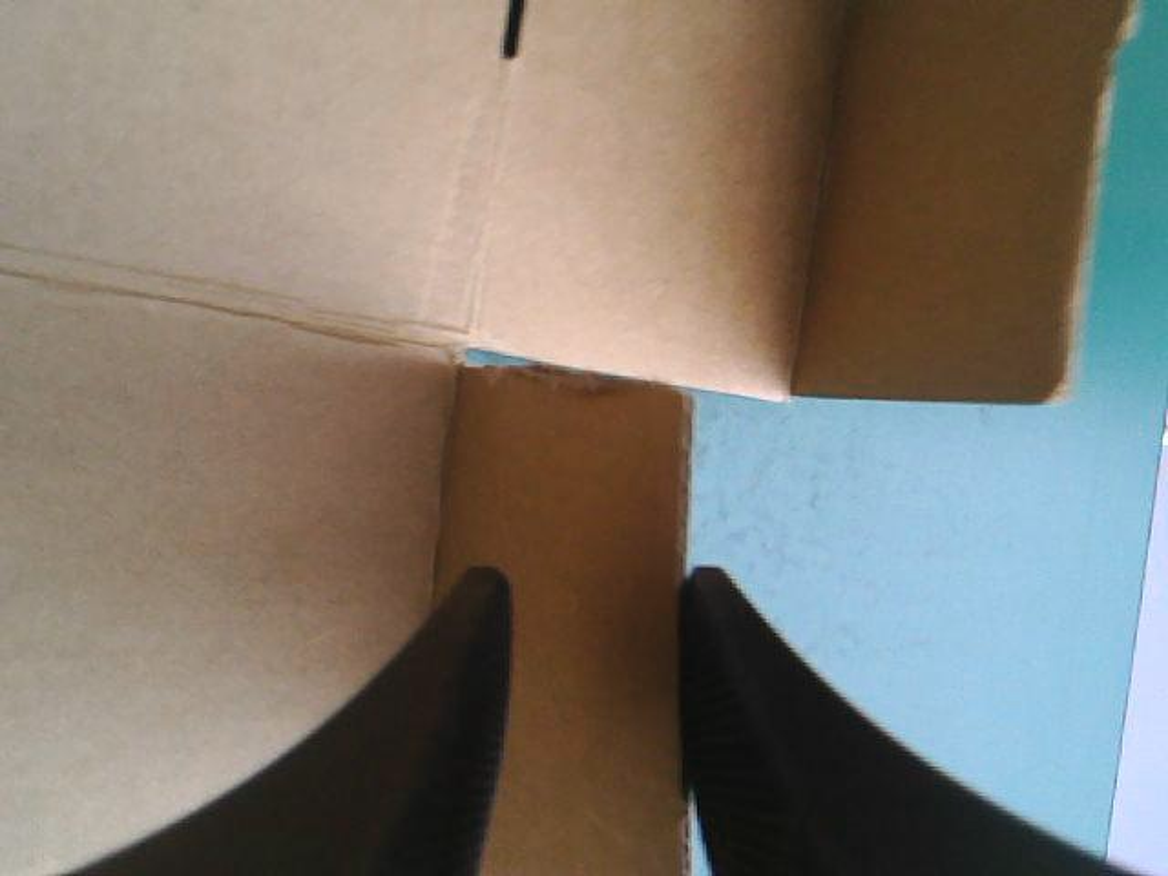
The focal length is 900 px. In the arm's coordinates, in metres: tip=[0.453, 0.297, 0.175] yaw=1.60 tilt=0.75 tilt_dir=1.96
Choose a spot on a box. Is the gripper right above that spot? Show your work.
Box: pixel (218, 185)
Where the gripper would land: (328, 514)
Offset right in the image ~ -0.019 m
Offset up in the image ~ 0.063 m
Image right, in the arm's axes = (cos(yaw), sin(yaw)) = (cos(1.60), sin(1.60)) = (-0.029, 1.000)
Image up, in the arm's axes = (-sin(yaw), cos(yaw)) = (-1.000, -0.029)
Move = offset right * image right + offset up * image up = -0.019 * (-0.029, 1.000) + 0.063 * (-1.000, -0.029) = (-0.062, -0.021) m
New position = tip + move = (0.453, 0.297) + (-0.062, -0.021) = (0.391, 0.276) m
Distance to move = sqrt((-0.062)**2 + (-0.021)**2) = 0.065 m
Lined up (within 0.02 m)? 0.065 >= 0.02, so no
